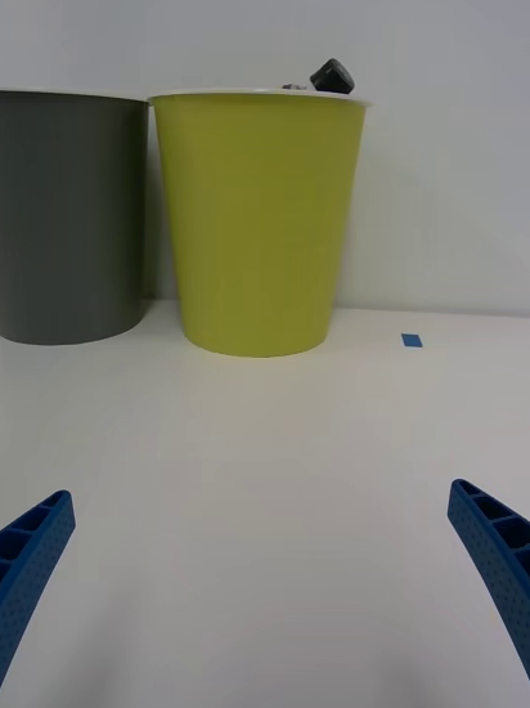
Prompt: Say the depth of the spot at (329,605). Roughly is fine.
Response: 23 cm.

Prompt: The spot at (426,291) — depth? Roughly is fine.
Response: 63 cm.

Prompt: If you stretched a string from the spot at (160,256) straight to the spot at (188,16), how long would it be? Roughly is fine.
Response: 26 cm.

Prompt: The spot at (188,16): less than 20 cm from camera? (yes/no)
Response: No.

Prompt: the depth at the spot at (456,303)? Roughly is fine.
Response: 63 cm.

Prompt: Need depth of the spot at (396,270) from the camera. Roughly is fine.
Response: 62 cm.

